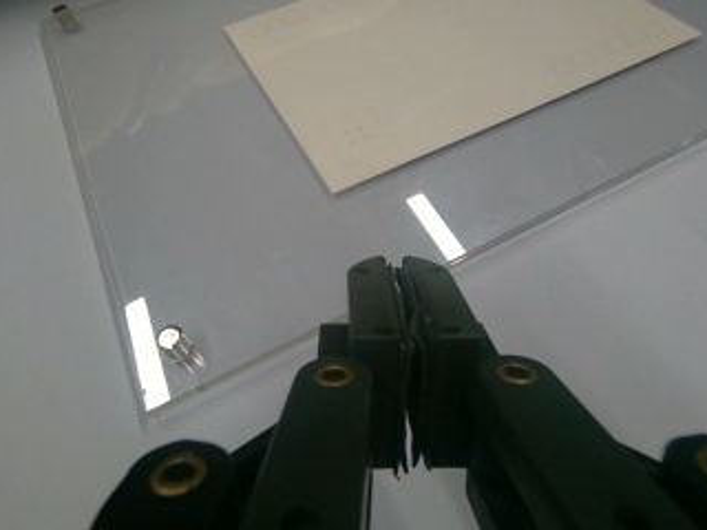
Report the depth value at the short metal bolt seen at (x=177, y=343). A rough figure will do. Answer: 15 centimeters.
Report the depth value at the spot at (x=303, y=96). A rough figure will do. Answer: 21 centimeters.
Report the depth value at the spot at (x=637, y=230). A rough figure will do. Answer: 16 centimeters.
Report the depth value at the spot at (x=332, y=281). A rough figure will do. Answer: 16 centimeters.
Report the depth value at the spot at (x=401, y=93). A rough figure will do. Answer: 21 centimeters.
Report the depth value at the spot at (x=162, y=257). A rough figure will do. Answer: 17 centimeters.
